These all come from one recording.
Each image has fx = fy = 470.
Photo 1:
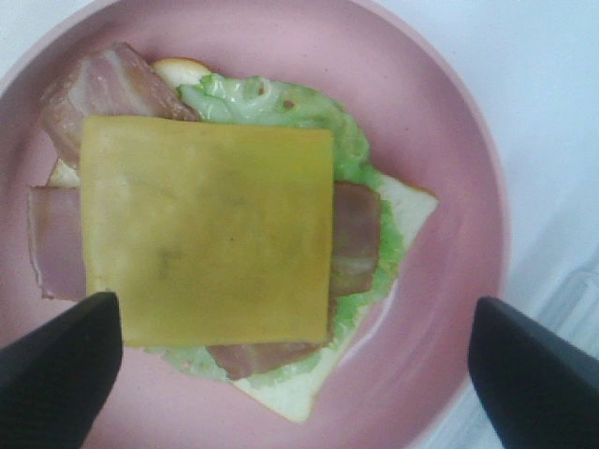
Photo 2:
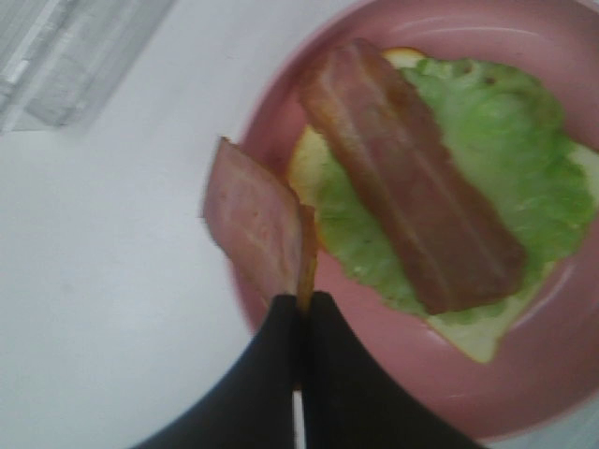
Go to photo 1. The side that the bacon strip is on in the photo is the left.
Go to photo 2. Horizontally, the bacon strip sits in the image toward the right.
